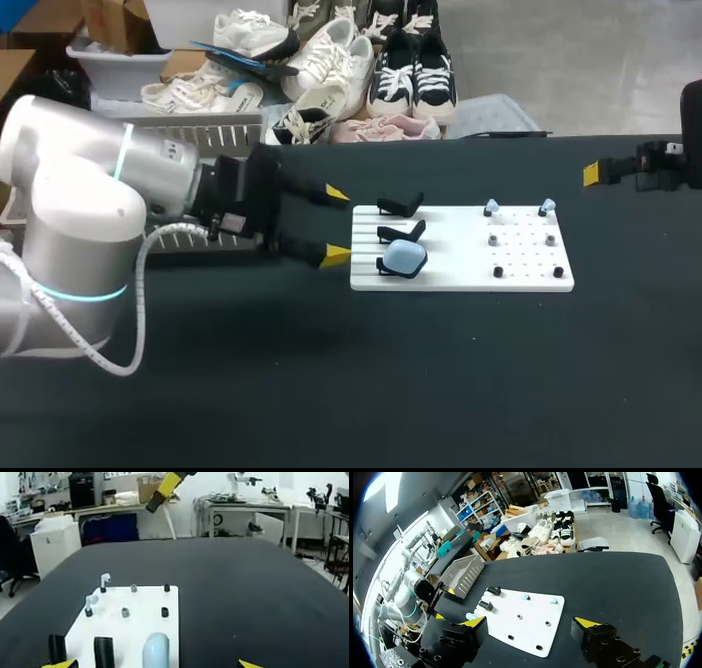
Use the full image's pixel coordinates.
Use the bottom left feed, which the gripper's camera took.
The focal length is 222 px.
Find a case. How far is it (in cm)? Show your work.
Position in the image: (155, 662)
Opposite edges: (142, 666), (169, 666)
Span in the image = 169 - 142 = 27 px
Physical span ~ 2.2 cm
Distance from the camera = focal length * physical span / span in the image = 222 * 2.2 / 27 = 18.1 cm
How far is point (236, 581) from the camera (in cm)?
43.7
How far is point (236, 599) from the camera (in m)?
0.372
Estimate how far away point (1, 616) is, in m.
1.779
